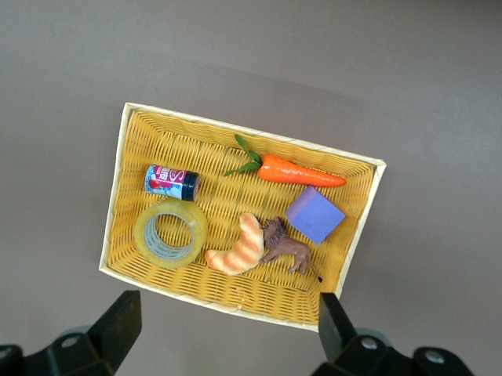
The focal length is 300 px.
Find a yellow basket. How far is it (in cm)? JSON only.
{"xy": [175, 140], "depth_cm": 50.3}
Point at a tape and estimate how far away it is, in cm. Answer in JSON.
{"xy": [166, 256], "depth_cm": 50.5}
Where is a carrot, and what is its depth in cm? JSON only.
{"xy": [274, 168], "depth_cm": 47.2}
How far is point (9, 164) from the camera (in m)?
0.530
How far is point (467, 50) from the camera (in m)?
0.463
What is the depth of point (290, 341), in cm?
56.4
